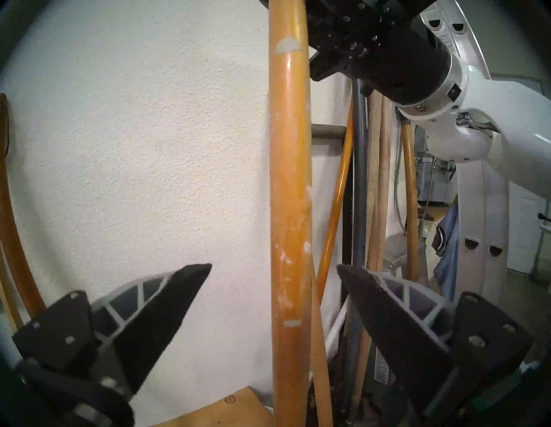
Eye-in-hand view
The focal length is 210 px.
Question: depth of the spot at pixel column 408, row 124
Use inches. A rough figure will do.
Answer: The camera is 26 in from the spot at pixel column 408, row 124.

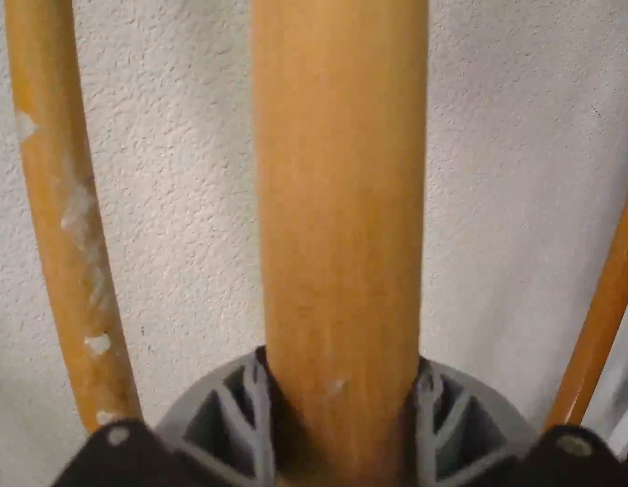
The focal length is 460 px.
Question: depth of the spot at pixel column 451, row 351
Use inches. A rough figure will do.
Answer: The camera is 16 in from the spot at pixel column 451, row 351.

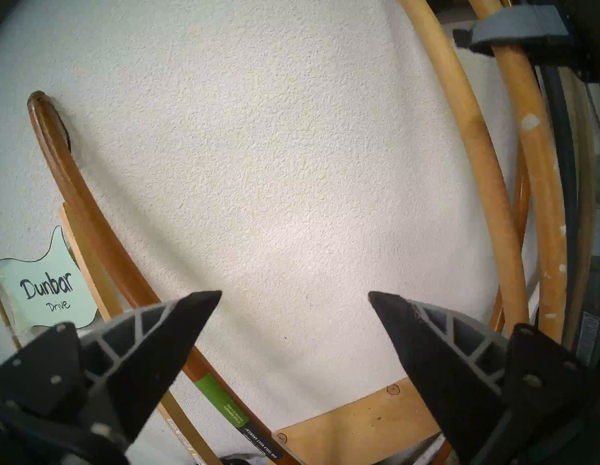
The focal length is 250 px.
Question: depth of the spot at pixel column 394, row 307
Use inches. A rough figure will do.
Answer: The camera is 4 in from the spot at pixel column 394, row 307.

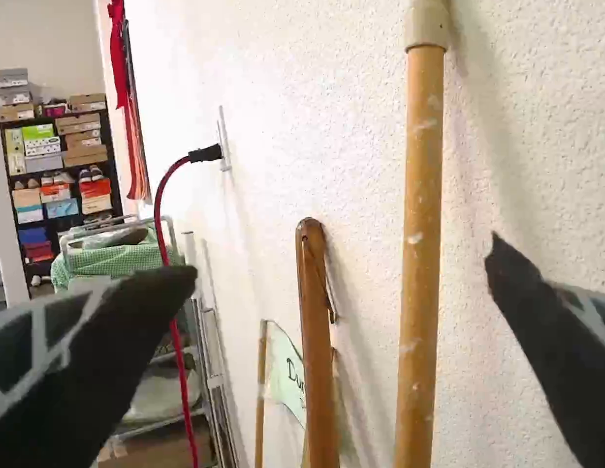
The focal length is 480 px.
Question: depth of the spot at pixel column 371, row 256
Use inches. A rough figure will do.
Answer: The camera is 19 in from the spot at pixel column 371, row 256.

